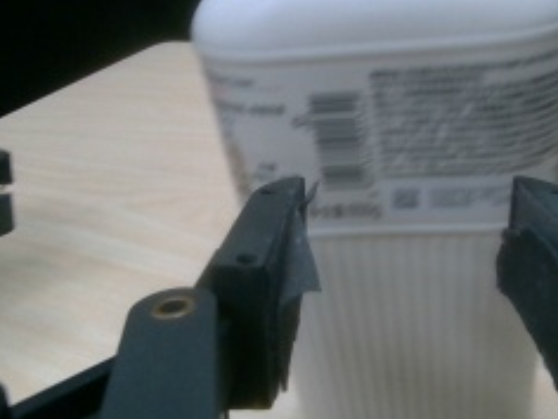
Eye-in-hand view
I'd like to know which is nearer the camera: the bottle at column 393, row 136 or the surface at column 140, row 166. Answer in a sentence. Of the bottle at column 393, row 136 and the surface at column 140, row 166, the lower depth value goes to the bottle at column 393, row 136.
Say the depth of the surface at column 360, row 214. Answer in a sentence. The depth at the surface at column 360, row 214 is 5.6 in.
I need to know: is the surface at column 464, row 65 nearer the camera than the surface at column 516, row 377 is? Yep
